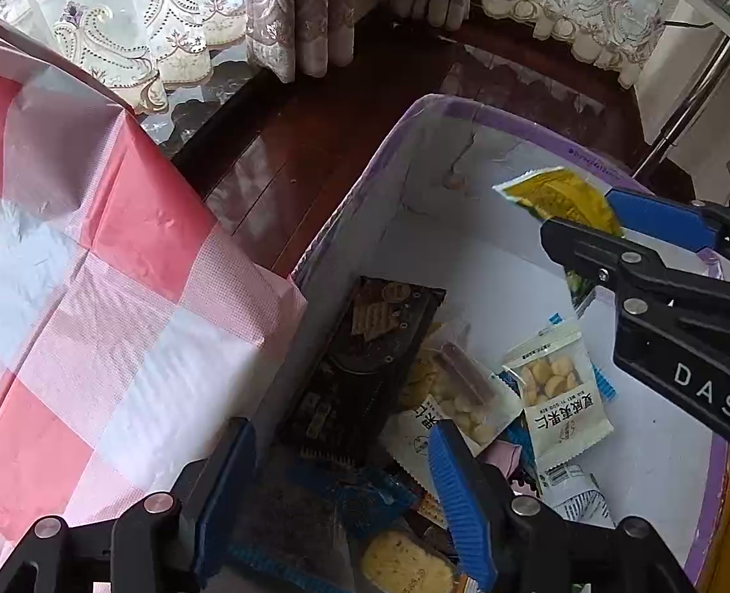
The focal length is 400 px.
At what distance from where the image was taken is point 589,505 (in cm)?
19.9

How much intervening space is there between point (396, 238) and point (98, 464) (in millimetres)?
257

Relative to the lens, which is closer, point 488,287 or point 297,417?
point 297,417

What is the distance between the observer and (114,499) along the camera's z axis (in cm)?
9.4

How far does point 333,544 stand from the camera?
0.621 ft

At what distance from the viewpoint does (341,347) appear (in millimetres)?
248

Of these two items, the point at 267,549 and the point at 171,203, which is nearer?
the point at 171,203

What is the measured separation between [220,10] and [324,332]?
103.4 cm

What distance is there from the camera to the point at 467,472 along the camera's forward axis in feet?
0.29

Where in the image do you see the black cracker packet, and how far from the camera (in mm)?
(360, 369), 239 mm

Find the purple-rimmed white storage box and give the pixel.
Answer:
(415, 136)

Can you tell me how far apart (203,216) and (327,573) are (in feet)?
0.64

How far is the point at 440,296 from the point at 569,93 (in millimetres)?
1658

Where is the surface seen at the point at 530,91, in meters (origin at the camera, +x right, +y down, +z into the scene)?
(0.663, -0.818, 1.343)

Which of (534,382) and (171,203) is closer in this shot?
(171,203)

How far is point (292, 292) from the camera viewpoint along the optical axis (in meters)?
0.14

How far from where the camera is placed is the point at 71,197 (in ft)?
0.41

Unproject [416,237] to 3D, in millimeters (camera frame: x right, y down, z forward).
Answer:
(41, -47, 312)

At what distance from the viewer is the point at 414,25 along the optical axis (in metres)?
1.29
